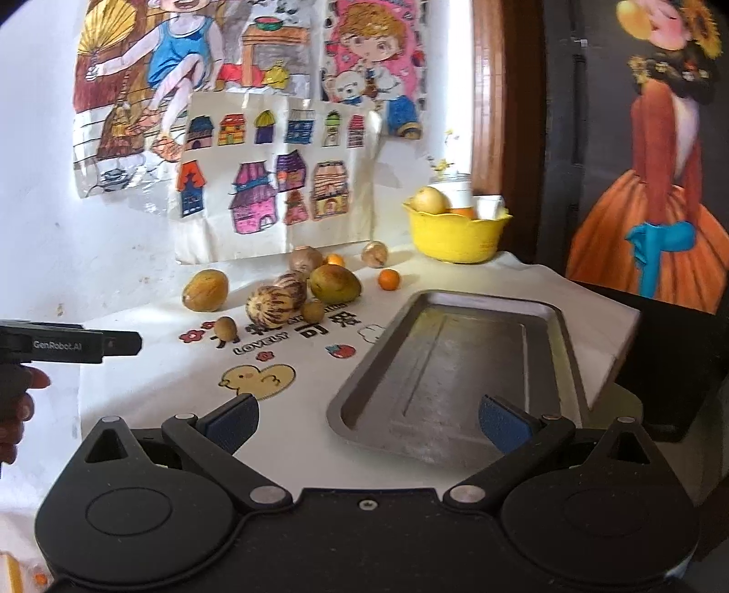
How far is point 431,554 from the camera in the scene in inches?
1.65

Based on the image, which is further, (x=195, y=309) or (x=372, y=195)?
(x=372, y=195)

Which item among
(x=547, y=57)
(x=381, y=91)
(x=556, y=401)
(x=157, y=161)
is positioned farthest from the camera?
(x=547, y=57)

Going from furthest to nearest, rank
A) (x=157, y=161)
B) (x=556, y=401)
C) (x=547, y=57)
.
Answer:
1. (x=547, y=57)
2. (x=157, y=161)
3. (x=556, y=401)

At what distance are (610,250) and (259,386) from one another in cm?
91.5

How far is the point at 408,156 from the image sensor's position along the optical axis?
644 millimetres

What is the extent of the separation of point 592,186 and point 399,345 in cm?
74.3

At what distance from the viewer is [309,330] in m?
0.384

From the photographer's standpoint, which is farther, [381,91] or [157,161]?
[381,91]

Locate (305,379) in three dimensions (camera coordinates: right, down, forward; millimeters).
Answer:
(-57, 59, 303)

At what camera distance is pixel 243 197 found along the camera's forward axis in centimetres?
47.0

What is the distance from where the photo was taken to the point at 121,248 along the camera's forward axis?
381 millimetres

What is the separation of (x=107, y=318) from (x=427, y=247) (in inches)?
21.48

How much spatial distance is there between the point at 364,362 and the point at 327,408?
0.070 meters

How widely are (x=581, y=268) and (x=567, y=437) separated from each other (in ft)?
3.015

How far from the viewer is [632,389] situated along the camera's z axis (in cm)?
86.4

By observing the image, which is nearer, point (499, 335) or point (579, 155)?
point (499, 335)

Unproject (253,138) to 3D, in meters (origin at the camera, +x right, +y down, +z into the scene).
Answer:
(-0.171, -0.261, 0.438)

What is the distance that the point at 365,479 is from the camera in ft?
0.675

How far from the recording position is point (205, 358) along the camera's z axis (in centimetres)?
32.2

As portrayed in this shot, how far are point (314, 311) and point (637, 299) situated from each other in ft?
3.011

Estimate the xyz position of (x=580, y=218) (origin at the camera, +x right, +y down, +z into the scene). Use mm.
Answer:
(561, -253, 749)

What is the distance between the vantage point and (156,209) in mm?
396
